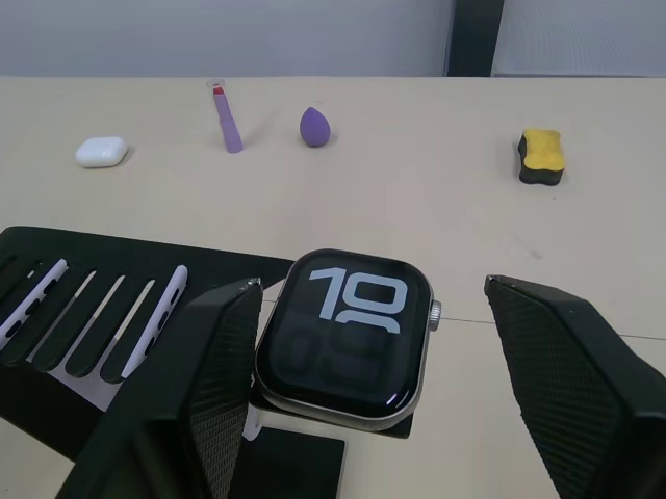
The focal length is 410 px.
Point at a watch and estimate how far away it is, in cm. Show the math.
Position in the image: (346, 335)
Edges: (268, 323), (426, 354)
Span in pixels = √((426 − 268)² + (354 − 323)²) = 161 px
Physical span ≈ 3.7 cm
Depth = focal length × physical span / span in pixels = 410 × 3.7 / 161 = 9.4 cm
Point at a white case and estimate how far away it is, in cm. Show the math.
Position in the image: (100, 153)
Edges: (75, 152), (127, 152)
Span in pixels = 127 − 75 = 52 px
Physical span ≈ 6.2 cm
Depth = focal length × physical span / span in pixels = 410 × 6.2 / 52 = 48.9 cm
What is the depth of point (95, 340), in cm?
12.7
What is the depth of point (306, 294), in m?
0.101
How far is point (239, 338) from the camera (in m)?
0.084
